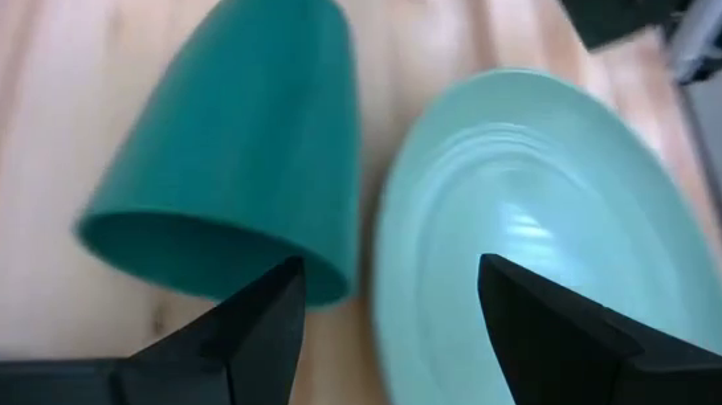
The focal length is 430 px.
Poking the teal cup so it moves toward the image's vertical centre line: right or left side?
=> Left.
If I poke the plate at pixel (529,181) on its right side, will it slide toward the centre of the photo?
=> Yes.
